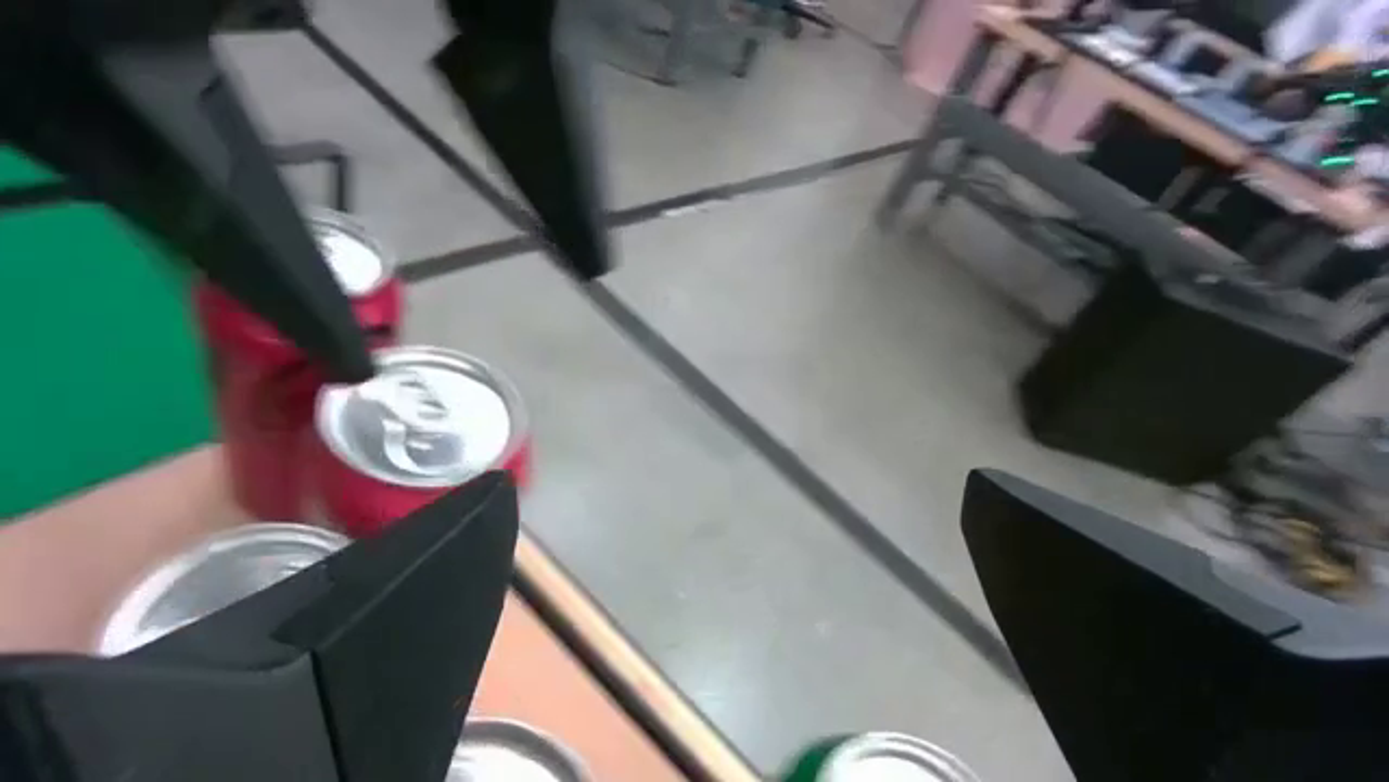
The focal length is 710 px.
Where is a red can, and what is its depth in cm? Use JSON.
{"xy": [422, 426], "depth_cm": 20.1}
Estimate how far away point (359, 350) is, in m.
0.124
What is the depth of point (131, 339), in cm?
38.3
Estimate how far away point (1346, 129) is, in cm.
210.3
